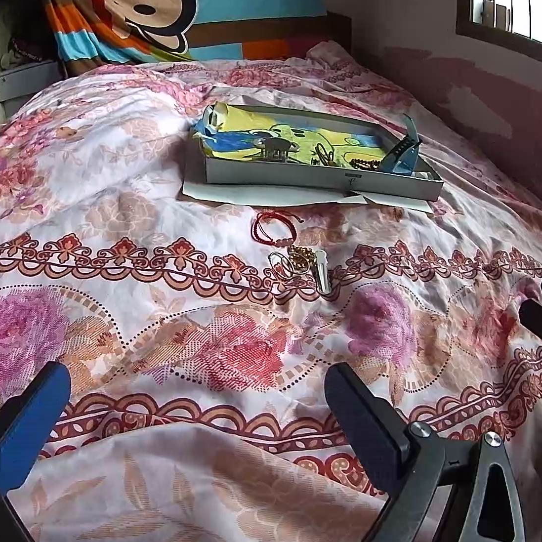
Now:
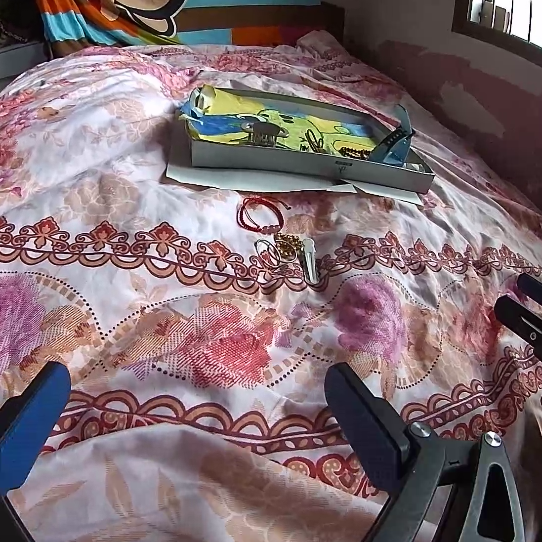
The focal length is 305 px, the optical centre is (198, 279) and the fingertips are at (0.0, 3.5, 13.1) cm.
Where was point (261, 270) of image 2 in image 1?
[275, 282]
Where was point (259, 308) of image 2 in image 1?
[273, 317]
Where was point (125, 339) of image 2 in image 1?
[145, 348]
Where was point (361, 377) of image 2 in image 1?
[367, 380]
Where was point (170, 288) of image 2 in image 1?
[187, 300]
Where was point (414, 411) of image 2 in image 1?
[423, 413]
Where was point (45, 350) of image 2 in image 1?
[69, 357]
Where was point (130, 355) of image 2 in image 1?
[150, 362]
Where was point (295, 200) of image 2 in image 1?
[307, 213]
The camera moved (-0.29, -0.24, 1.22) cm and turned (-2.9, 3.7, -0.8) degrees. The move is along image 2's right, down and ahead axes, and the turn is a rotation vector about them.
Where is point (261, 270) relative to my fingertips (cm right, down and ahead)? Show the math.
In image 1: (275, 282)
Lens distortion: small
Without the rotation = (275, 282) rotated by (2.9, -3.7, 0.8) degrees = (254, 268)
Parallax in x = 254 - 261 = -7 px, too small to triangulate
Estimated depth ~ 26.1 cm
Right of the camera = (x - centre x) * depth / focal length = (261 - 198) * 26.1 / 305 = 5.4 cm
Down from the camera = (y - centre y) * depth / focal length = (270 - 279) * 26.1 / 305 = -0.8 cm
Offset = (right, down, depth) - fingertips = (5.4, -0.8, 26.1) - (0.0, 3.5, 13.1) = (5.4, -4.3, 13.0) cm
If I closed now, would that point be between the fingertips? no
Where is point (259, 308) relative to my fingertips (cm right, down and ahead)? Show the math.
In image 1: (273, 317)
Lens distortion: small
Without the rotation = (273, 317) rotated by (2.9, -3.7, 0.8) degrees = (252, 302)
Parallax in x = 252 - 259 = -7 px, too small to triangulate
Estimated depth ~ 22.8 cm
Right of the camera = (x - centre x) * depth / focal length = (259 - 198) * 22.8 / 305 = 4.6 cm
Down from the camera = (y - centre y) * depth / focal length = (308 - 279) * 22.8 / 305 = 2.2 cm
Offset = (right, down, depth) - fingertips = (4.6, 2.2, 22.8) - (0.0, 3.5, 13.1) = (4.6, -1.3, 9.7) cm
If I closed now, would that point be between the fingertips? no
